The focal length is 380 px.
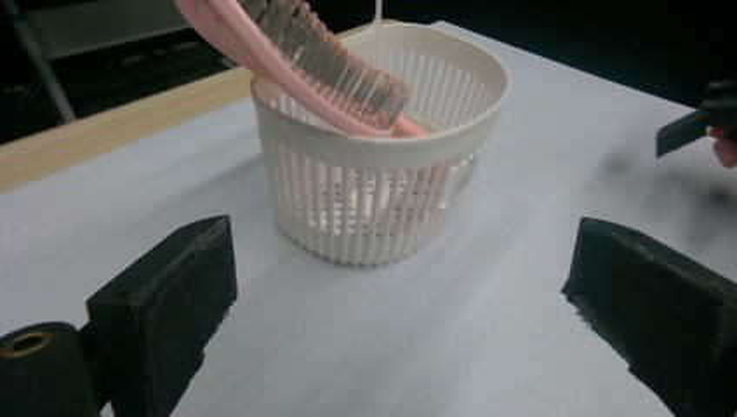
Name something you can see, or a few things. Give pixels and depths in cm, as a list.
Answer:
- basket (383, 164): 17.8 cm

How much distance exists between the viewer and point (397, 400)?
0.188 m

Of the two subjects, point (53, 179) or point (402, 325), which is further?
point (53, 179)

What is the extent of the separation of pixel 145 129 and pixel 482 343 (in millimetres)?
348

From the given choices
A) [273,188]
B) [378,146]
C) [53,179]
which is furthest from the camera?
[53,179]

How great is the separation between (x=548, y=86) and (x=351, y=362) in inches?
16.45

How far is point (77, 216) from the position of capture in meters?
0.251

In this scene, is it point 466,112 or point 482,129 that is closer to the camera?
point 482,129

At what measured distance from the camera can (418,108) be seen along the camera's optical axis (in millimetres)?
307

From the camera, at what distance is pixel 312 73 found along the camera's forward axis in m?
0.156

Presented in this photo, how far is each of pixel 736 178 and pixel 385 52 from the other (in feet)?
1.163

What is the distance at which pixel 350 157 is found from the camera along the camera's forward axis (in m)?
0.176

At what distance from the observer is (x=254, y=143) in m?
0.323

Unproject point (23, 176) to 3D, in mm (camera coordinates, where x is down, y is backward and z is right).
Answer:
(-26, -301, -277)

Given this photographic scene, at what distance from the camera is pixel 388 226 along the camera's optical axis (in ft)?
0.706

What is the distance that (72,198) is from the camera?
0.857 ft

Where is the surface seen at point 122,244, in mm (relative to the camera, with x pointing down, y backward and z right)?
(23, -239, -157)

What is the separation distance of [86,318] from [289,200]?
12.7 cm
